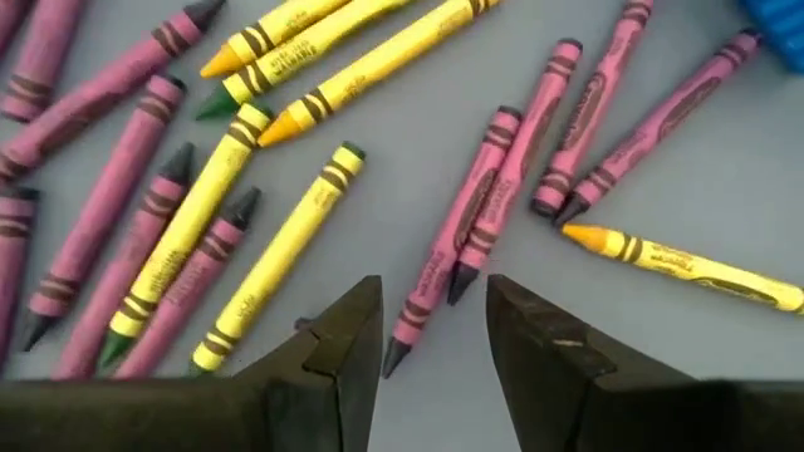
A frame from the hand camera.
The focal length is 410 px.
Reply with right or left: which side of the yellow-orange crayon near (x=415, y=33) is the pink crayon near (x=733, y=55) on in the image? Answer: right
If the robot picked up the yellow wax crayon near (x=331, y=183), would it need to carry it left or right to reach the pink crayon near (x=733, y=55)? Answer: right
